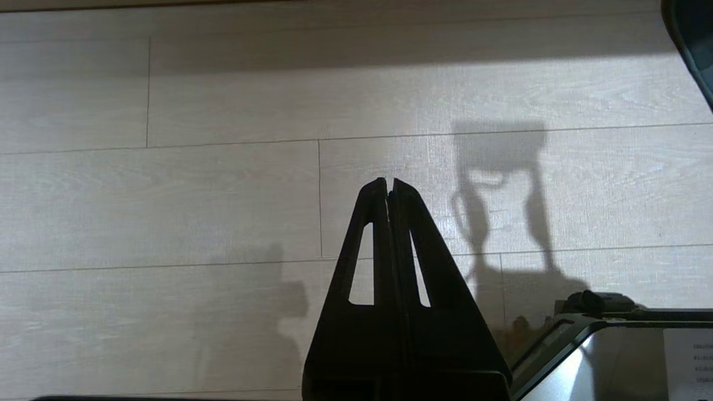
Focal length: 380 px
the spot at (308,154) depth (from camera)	0.629 m
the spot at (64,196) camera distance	0.628 m
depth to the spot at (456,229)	0.612 m
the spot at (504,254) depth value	0.604 m
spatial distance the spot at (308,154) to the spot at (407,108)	0.180 m
